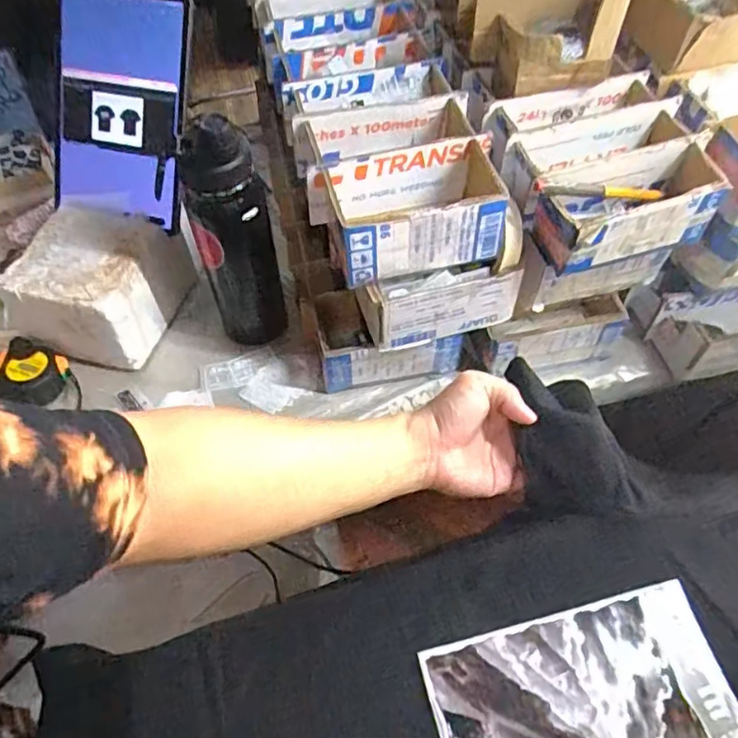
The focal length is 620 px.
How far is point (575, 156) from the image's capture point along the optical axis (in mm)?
633

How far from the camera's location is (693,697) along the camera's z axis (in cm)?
40.8

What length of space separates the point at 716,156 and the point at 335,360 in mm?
421

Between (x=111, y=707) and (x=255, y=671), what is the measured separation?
0.098 m

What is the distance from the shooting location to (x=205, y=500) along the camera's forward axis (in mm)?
369

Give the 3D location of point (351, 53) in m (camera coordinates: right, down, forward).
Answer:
(-0.020, -0.359, 0.703)

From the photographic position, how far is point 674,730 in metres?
0.398

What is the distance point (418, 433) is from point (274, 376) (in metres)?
0.285

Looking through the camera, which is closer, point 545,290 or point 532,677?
point 532,677

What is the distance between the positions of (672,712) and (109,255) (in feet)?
2.174

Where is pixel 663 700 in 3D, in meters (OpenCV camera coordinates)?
(0.194, 0.218, 0.407)

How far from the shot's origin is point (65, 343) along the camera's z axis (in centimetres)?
73.4

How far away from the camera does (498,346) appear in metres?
0.673

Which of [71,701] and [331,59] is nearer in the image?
[71,701]

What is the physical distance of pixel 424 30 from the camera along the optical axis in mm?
724

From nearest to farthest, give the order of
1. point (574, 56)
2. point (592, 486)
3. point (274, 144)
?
1. point (592, 486)
2. point (574, 56)
3. point (274, 144)

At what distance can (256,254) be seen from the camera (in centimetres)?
79.1

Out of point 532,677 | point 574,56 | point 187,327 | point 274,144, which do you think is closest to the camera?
point 532,677

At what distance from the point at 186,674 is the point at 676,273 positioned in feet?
2.221

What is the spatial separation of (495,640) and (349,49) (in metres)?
0.624

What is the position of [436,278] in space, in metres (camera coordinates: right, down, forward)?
(0.065, -0.087, 0.594)

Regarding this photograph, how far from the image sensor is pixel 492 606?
1.445ft

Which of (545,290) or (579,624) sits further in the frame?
(545,290)
